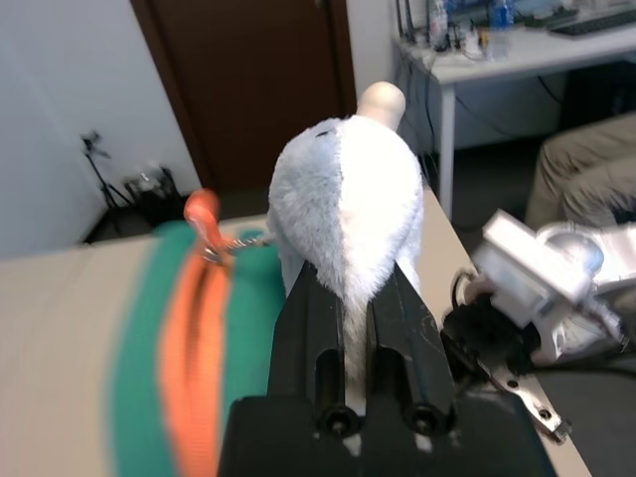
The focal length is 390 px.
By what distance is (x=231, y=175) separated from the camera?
242.4 centimetres

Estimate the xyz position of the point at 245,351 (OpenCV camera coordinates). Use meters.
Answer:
(-0.027, 0.041, 0.144)

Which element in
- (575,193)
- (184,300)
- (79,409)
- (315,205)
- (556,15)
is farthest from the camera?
(556,15)

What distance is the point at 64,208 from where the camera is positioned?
2030 mm

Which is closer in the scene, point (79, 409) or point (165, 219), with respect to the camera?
point (79, 409)

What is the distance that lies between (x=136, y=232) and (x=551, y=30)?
2302 millimetres

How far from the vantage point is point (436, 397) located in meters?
0.064

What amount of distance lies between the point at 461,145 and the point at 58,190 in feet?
7.472

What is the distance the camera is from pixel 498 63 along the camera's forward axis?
1.391m

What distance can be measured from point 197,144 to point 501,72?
1603mm

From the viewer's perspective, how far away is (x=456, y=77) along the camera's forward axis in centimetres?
134.8

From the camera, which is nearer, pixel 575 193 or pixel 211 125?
pixel 575 193

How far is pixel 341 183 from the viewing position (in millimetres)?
93

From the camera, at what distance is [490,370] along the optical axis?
0.688ft

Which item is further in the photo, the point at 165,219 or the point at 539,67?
the point at 165,219

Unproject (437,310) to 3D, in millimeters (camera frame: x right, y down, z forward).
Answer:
(137, 81, 454)

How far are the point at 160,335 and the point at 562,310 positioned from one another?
166 millimetres

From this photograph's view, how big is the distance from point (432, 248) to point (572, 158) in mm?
1082

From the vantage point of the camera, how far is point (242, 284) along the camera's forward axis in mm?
170

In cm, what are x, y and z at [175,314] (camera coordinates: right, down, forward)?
(-5.8, 2.9, 15.6)

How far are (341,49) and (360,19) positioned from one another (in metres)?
0.165

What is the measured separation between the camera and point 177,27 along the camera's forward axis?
6.208 ft

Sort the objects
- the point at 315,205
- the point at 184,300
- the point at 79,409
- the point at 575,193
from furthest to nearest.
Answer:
the point at 575,193 → the point at 79,409 → the point at 184,300 → the point at 315,205
